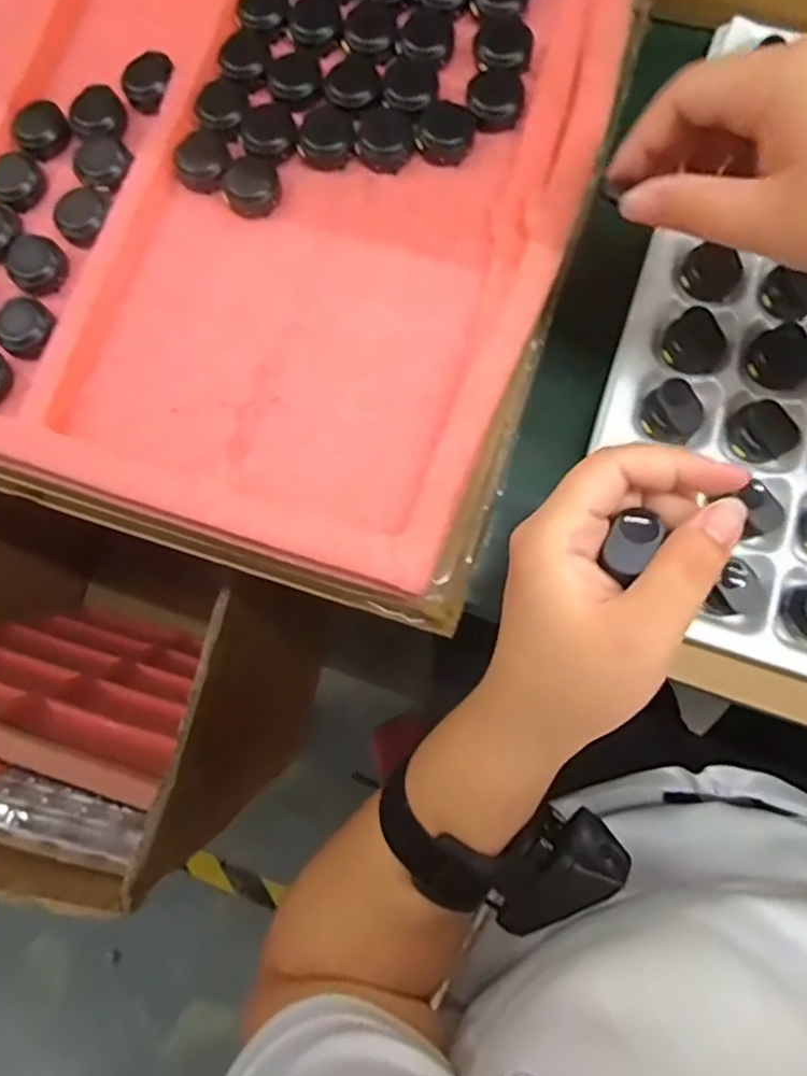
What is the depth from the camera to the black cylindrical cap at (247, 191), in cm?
33.5
